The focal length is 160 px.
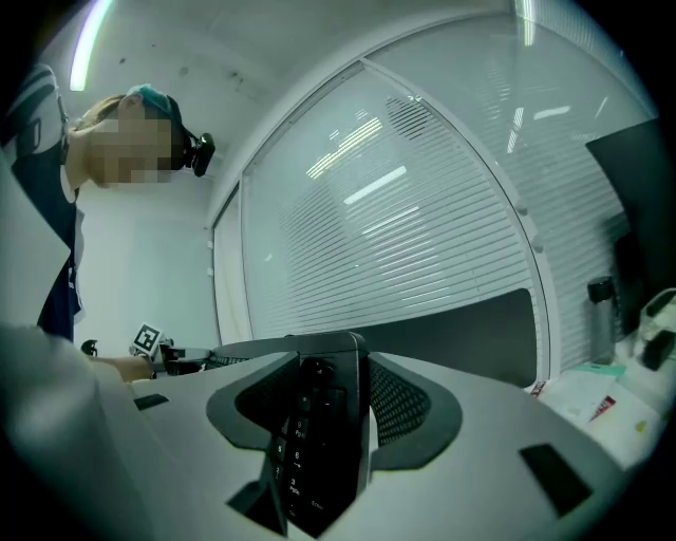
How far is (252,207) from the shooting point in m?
0.982

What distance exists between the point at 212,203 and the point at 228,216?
0.557 m

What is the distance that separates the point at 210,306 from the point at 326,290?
1.578 metres

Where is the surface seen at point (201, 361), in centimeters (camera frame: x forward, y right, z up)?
(26.8, -30.4, -20.6)

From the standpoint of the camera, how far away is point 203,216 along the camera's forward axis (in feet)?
5.271

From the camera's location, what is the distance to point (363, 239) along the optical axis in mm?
484

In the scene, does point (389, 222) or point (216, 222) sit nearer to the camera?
point (389, 222)

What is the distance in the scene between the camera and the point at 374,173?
47.1cm

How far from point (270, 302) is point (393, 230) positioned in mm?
647

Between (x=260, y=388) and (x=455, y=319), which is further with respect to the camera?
(x=455, y=319)

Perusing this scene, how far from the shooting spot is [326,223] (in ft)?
1.897

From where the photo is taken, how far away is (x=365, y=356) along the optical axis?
99 mm

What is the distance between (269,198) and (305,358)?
3.178ft

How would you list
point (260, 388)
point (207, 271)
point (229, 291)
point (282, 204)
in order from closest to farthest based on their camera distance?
point (260, 388) < point (282, 204) < point (229, 291) < point (207, 271)

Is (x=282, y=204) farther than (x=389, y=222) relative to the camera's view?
Yes

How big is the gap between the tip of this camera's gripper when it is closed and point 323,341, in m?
0.003

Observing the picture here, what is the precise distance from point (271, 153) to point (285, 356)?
1282mm

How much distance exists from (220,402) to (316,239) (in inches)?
23.20

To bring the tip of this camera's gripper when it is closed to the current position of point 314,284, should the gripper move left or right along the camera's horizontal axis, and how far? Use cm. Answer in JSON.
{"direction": "left", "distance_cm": 7.2}

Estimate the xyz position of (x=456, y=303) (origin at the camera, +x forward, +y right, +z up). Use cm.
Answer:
(32.2, 29.0, -7.8)

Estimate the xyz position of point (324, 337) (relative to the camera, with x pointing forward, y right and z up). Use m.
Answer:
(0.109, -0.007, -0.048)

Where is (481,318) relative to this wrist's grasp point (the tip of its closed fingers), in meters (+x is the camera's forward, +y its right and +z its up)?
(0.151, 0.314, -0.047)

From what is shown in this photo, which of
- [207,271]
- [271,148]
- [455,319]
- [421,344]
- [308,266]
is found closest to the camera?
[455,319]

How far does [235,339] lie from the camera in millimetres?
1238

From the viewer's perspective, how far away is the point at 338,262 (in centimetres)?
53.7

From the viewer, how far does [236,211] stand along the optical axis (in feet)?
4.240

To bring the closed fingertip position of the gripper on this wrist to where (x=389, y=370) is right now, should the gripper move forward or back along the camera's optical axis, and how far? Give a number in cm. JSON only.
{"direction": "back", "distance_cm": 3.0}
